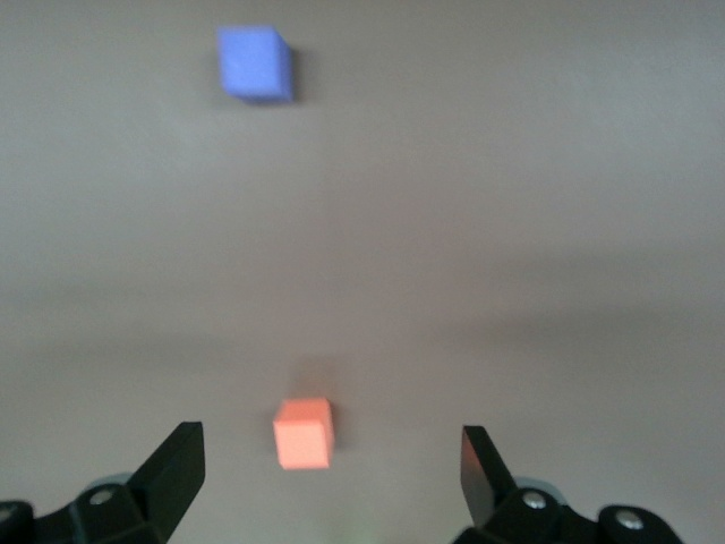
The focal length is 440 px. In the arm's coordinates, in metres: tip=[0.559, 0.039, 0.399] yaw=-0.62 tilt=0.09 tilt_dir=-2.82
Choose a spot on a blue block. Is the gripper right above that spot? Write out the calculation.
Blue block: at (255, 57)
Spot straight below the gripper: (371, 260)
Offset right in the picture ≈ -0.117 m
Offset up in the picture ≈ 0.225 m
Picture right, in the arm's axes = (cos(yaw), sin(yaw)) = (cos(-0.62), sin(-0.62)) = (0.814, -0.581)
Picture up, in the arm's axes = (-sin(yaw), cos(yaw)) = (0.581, 0.814)
Move = offset right · picture right + offset up · picture up = -0.117 · (0.814, -0.581) + 0.225 · (0.581, 0.814) = (0.035, 0.251) m
Goal = tip + move = (0.559, 0.039) + (0.035, 0.251) = (0.594, 0.290) m
Length of the move = √(0.035² + 0.251²) = 0.253 m
Lined up (within 0.02 m)? 0.253 ≥ 0.02, so no
